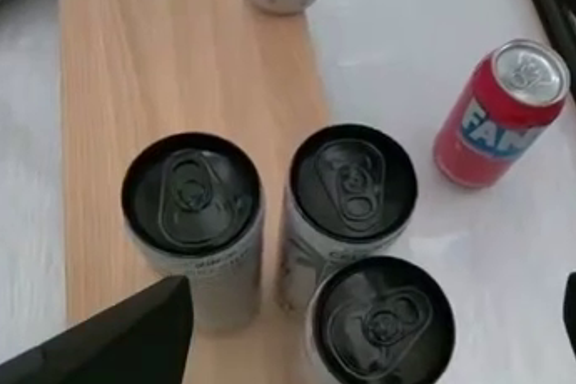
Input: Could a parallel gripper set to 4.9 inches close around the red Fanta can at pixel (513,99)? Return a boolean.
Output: true
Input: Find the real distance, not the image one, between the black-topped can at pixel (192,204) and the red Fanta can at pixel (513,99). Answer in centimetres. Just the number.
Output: 23
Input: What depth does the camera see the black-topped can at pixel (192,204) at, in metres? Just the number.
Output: 0.21
